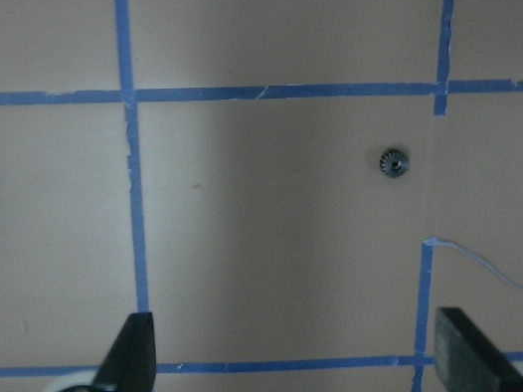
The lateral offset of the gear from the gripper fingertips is 9.7 cm to the right.
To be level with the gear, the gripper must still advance 21.3 cm.
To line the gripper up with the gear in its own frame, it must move 2.8 cm up.
